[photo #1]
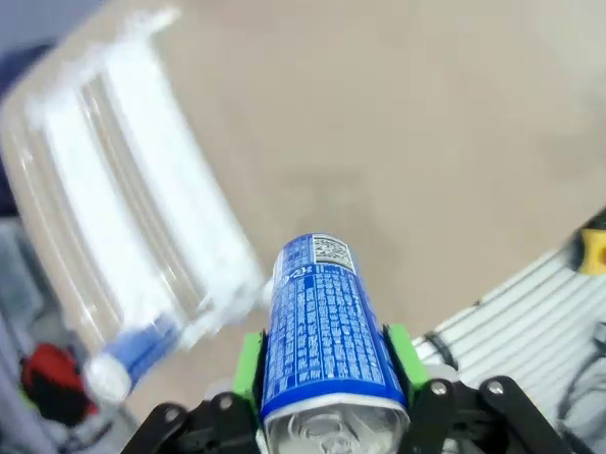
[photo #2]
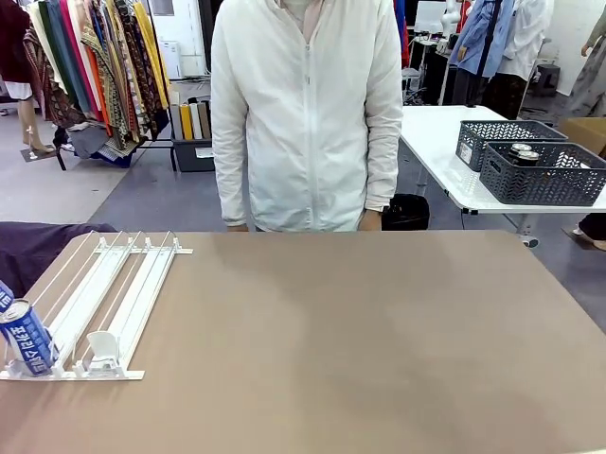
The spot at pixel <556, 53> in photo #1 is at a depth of 38.4 centimetres.
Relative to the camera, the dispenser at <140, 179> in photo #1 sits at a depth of 41.7 centimetres.
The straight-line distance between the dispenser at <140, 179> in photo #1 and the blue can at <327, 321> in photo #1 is 37.1 centimetres.
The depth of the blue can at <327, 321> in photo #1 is 12.3 centimetres.
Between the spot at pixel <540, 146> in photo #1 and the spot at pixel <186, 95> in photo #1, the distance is 44.3 centimetres.
